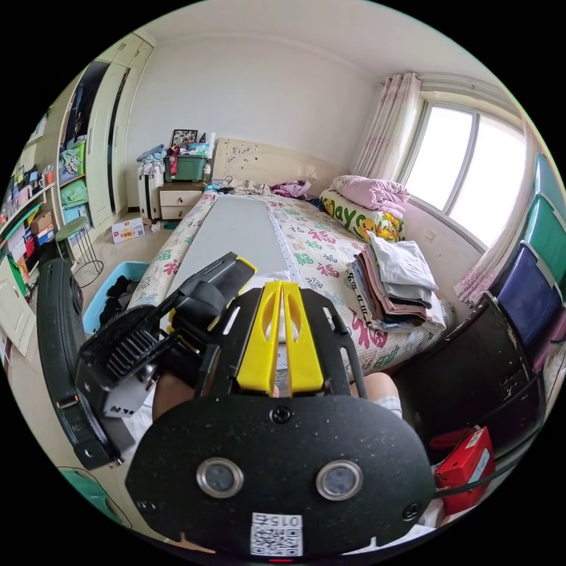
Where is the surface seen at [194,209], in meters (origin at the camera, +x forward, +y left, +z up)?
(1.173, 0.744, 0.645)

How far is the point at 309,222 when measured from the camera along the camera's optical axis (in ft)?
4.664

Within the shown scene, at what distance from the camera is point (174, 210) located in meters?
1.659

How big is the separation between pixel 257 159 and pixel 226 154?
44.3cm

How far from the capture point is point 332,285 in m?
0.770

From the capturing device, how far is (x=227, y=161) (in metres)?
1.831

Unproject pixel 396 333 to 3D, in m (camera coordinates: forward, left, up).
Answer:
(0.639, -0.508, -0.211)

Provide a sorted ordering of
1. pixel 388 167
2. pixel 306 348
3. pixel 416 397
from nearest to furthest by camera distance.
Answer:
1. pixel 306 348
2. pixel 416 397
3. pixel 388 167

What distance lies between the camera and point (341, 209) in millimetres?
1578

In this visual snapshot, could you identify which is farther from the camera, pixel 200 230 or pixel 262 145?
pixel 262 145

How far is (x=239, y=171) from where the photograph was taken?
1.947m

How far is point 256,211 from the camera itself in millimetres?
1299

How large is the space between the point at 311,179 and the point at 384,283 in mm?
2307

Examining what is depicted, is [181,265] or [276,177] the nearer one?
[181,265]

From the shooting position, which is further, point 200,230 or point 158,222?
point 158,222

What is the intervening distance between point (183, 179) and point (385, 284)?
2388 mm

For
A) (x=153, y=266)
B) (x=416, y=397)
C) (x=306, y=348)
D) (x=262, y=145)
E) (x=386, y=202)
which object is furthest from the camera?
(x=262, y=145)

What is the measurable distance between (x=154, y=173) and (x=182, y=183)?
0.400 m

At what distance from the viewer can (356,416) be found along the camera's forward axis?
42 mm

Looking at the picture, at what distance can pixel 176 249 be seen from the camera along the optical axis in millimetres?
707

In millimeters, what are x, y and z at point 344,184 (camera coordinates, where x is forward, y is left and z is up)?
(1529, -646, 1099)

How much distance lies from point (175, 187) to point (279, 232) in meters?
1.544

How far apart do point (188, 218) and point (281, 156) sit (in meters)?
1.804
